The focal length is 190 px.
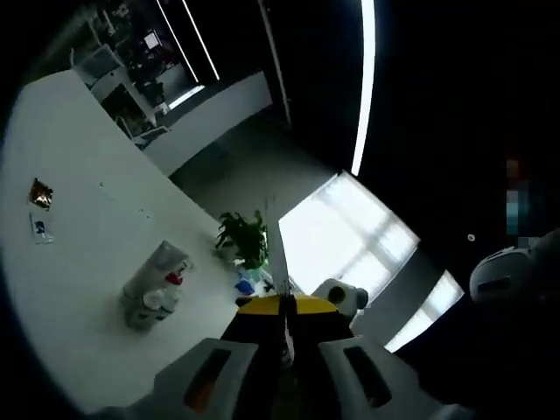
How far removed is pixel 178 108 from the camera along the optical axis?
8.199ft

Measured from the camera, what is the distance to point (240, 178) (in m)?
3.203

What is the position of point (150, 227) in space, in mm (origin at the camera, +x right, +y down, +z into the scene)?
(-458, 62, 520)

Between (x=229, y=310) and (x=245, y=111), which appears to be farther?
(x=245, y=111)

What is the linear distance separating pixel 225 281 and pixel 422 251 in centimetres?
274.5

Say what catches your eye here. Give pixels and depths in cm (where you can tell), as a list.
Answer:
- potted plant (245, 241): 106.4 cm
- small packet (39, 229)
- small gold wrapper (40, 193)
- white table (87, 175)
- white roll (341, 296): 25.0 cm

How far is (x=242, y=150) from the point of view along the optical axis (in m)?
3.505

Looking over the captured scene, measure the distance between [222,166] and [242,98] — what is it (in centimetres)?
135.3

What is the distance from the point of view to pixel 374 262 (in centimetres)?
230.1

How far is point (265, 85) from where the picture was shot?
2.804 meters

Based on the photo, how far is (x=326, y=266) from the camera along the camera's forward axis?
2.417 m

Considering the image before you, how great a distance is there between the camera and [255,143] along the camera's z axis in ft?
11.625

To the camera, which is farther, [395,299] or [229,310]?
[395,299]

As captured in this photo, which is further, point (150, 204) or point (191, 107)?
point (191, 107)

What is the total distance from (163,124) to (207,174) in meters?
1.339

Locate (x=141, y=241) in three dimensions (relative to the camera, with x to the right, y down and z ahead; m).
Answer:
(-0.418, 0.092, 0.421)

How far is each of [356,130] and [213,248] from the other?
2.465 metres

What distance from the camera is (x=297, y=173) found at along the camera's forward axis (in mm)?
3102
